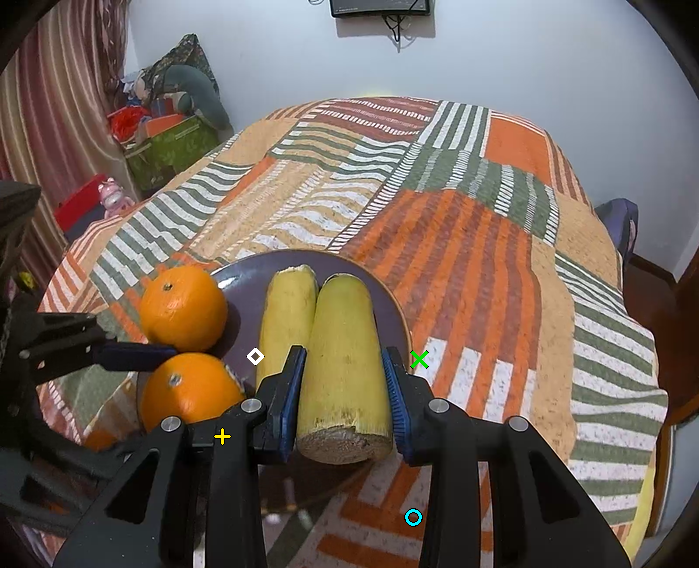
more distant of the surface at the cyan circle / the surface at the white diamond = the surface at the white diamond
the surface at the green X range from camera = 6.1 inches
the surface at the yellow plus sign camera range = 2.4 inches
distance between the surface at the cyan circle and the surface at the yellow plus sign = 4.3 inches
